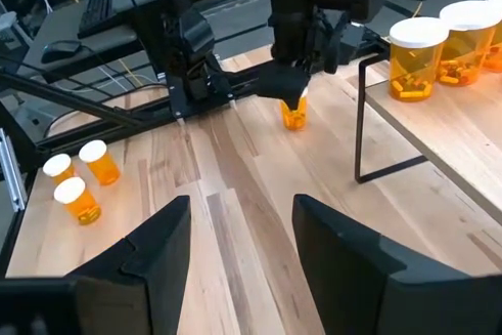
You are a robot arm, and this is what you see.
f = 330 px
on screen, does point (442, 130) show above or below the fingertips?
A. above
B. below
A
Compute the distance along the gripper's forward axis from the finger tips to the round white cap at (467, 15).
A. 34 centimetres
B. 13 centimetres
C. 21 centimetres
C
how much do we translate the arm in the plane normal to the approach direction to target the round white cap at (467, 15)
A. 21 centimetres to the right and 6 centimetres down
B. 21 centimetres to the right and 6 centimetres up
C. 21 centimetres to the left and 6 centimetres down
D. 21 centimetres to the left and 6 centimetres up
B
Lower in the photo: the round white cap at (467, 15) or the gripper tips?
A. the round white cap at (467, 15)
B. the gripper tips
B
